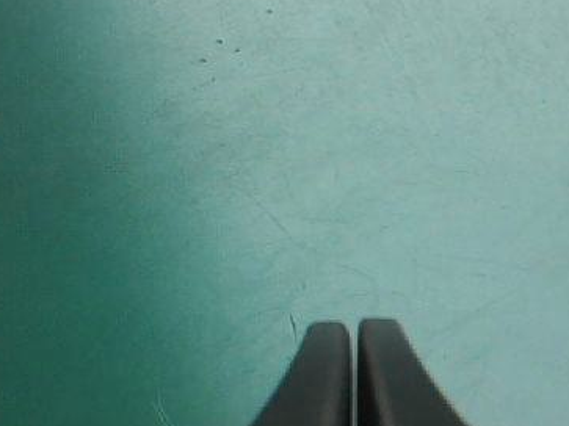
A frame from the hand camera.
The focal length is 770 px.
**Question:** What's the distance from my viewpoint to point 300,310?
A) 0.298 m B) 0.581 m
**Answer:** A)

**Question:** I need to know: is point 301,14 nearer the camera than point 32,407 is?
A) Yes B) No
**Answer:** B)

**Question:** What depth does the camera see point 508,343 at?
A) 0.060 m B) 0.282 m C) 0.608 m D) 0.130 m
**Answer:** B)

